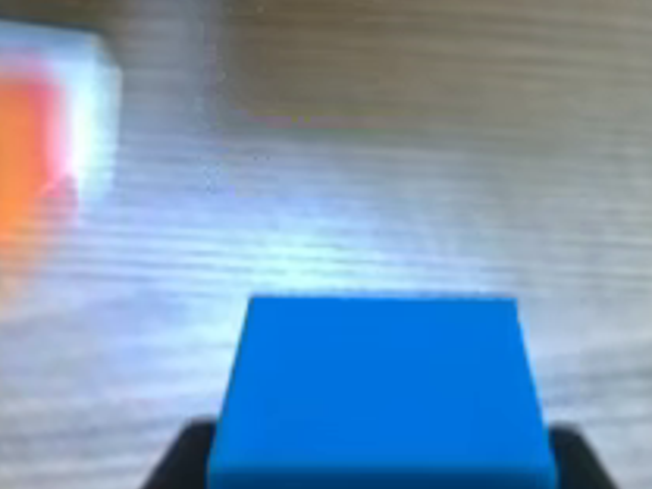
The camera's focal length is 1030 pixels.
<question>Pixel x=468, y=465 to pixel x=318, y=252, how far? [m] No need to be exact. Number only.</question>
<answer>0.14</answer>
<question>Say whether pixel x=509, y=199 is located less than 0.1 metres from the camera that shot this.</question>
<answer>No</answer>
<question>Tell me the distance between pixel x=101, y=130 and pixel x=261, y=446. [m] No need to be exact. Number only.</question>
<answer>0.14</answer>
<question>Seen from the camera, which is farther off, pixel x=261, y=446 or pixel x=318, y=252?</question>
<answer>pixel x=318, y=252</answer>
